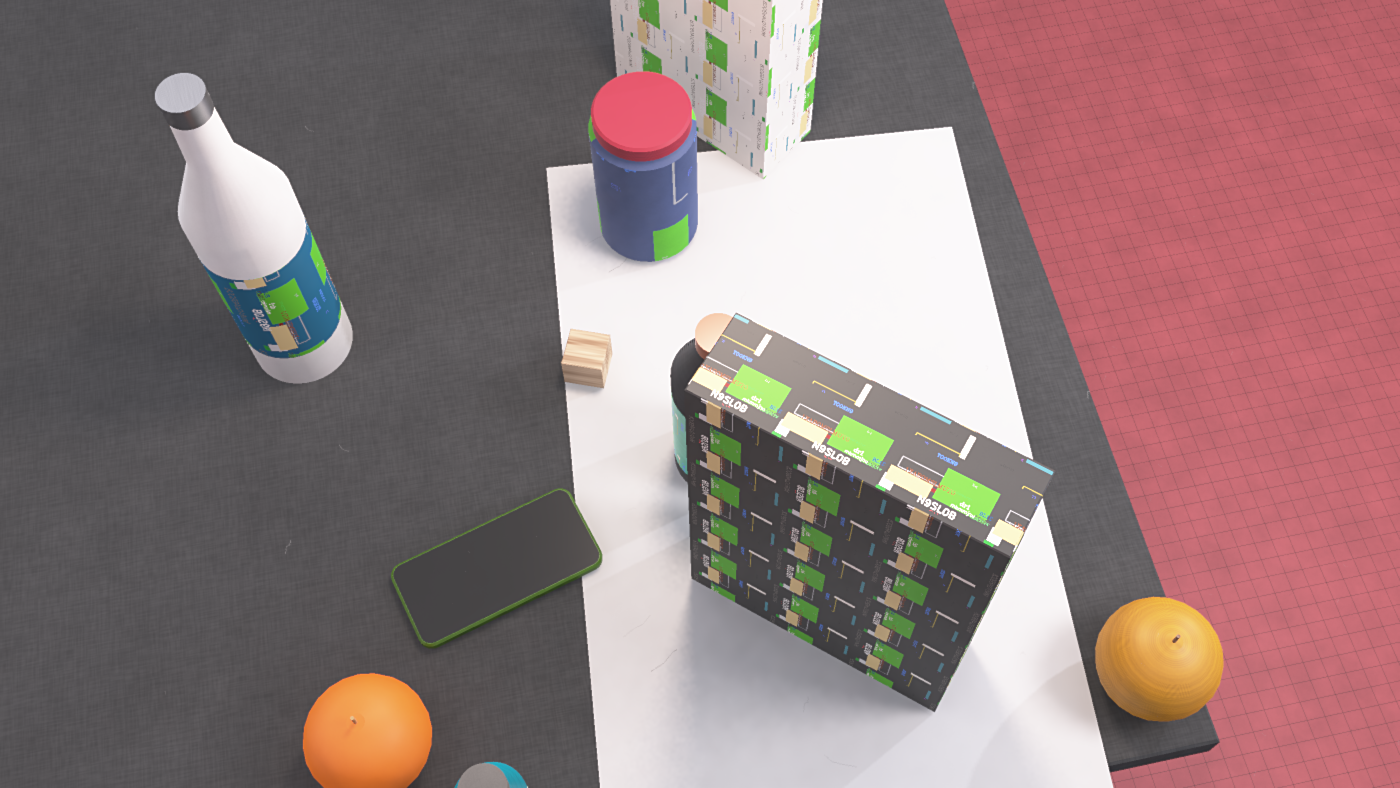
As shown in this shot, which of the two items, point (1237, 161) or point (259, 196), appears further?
point (1237, 161)

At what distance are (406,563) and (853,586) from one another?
1.117 ft

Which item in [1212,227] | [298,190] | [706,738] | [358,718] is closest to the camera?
[358,718]

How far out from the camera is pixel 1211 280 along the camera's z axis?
6.897ft

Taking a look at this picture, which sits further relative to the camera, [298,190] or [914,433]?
[298,190]

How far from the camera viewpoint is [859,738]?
100.7 cm

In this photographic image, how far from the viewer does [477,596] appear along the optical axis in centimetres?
104.7

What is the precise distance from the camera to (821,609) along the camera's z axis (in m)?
0.97

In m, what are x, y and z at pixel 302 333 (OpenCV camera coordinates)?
(-0.289, -0.044, 1.079)

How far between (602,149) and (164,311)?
1.246 feet

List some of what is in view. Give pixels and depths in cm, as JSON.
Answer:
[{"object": "bottle", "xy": [254, 242], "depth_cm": 97.2}, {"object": "box", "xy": [848, 508], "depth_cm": 81.3}]

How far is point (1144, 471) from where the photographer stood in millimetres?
1967

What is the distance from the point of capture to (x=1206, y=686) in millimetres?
959

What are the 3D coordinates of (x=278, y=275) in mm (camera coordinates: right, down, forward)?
(-287, -81, 1011)

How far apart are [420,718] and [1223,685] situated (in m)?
1.21

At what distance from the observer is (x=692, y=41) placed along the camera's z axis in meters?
1.14

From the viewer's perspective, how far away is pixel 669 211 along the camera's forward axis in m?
1.12

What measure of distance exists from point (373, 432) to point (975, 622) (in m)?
0.49
